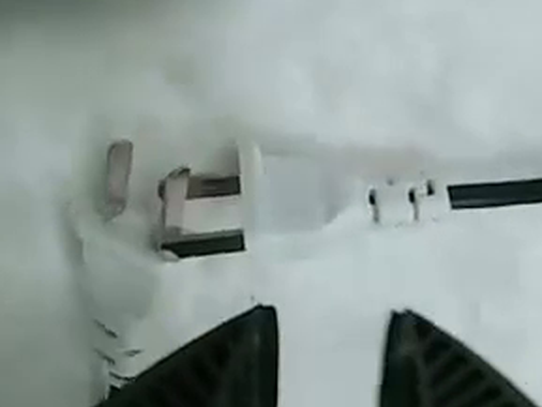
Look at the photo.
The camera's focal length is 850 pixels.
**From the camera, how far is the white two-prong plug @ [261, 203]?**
Looks like 171mm.

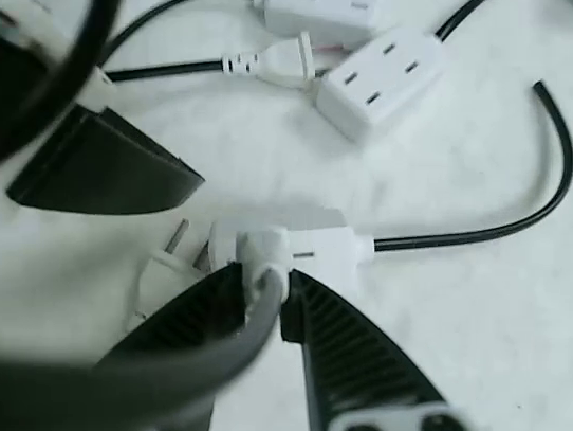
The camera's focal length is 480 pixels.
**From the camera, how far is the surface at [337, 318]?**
Looks like 113mm.

